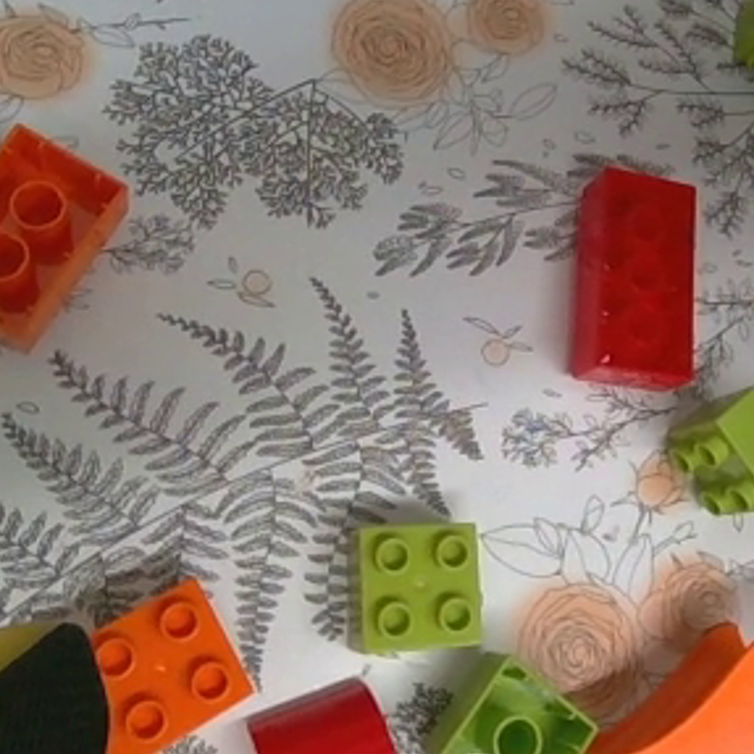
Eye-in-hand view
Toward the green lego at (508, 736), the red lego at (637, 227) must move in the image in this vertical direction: down.
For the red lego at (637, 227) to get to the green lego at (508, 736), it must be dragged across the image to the left.
